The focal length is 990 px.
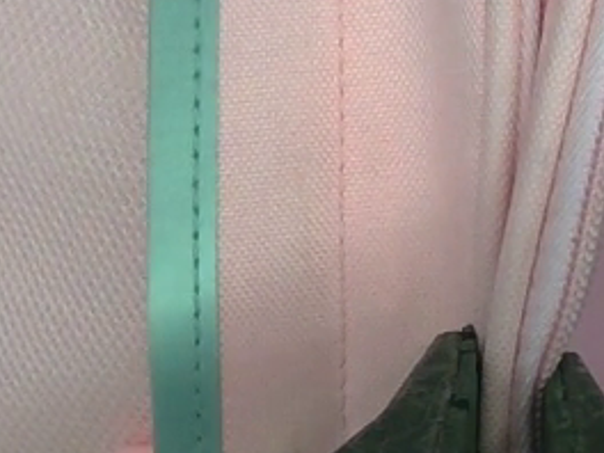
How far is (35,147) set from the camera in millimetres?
206

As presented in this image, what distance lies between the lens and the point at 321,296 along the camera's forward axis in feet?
0.639

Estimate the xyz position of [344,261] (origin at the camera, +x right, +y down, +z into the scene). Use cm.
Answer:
(0.9, 0.7, 19.3)

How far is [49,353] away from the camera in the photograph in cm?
21.1

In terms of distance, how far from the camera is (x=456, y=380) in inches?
4.86

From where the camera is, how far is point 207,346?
0.654 feet

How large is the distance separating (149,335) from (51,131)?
0.043 metres

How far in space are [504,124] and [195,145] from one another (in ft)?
0.193

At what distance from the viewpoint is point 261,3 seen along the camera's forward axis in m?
0.193

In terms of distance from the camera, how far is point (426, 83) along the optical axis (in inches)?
7.37

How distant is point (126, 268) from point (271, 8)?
2.28 inches

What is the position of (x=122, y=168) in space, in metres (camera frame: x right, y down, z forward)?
(-0.033, -0.011, 0.202)

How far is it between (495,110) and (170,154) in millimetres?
62

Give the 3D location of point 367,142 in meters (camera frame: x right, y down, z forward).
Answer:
(0.013, -0.016, 0.191)

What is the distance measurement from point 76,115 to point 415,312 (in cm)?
7.5

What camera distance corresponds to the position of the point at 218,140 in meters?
0.196

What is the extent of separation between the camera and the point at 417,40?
18.7 centimetres

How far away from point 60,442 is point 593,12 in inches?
5.47
